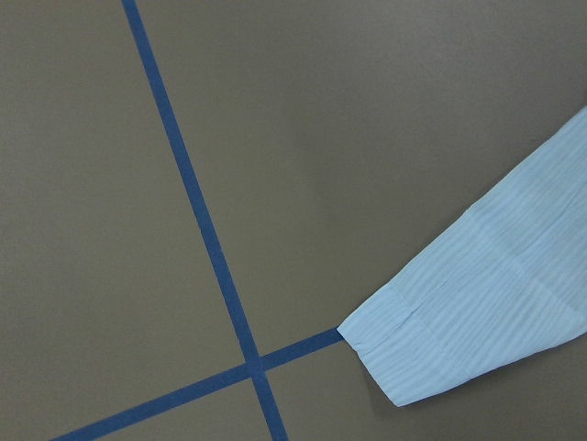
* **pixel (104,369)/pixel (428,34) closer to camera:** Pixel (104,369).
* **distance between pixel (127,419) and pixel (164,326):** 2.5 in.
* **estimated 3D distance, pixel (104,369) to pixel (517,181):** 12.6 in.
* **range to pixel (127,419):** 10.9 in.
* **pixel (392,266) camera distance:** 11.9 in.
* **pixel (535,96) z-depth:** 13.0 in.
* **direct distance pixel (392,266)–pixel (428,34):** 7.4 in.
